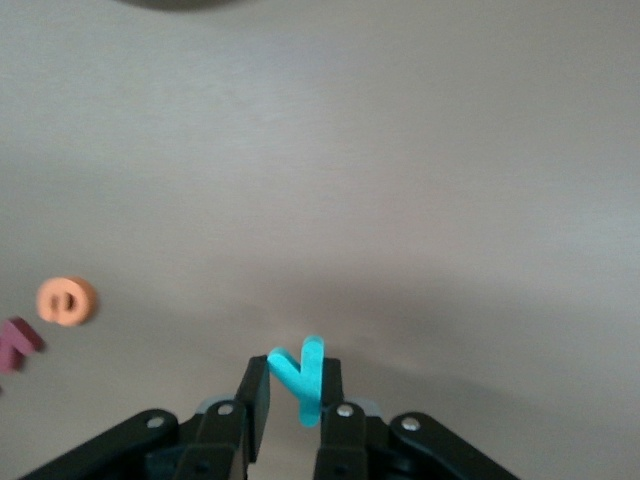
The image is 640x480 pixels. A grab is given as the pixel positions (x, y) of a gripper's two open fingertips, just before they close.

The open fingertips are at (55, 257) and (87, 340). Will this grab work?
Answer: Yes

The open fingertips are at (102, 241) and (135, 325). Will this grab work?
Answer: No

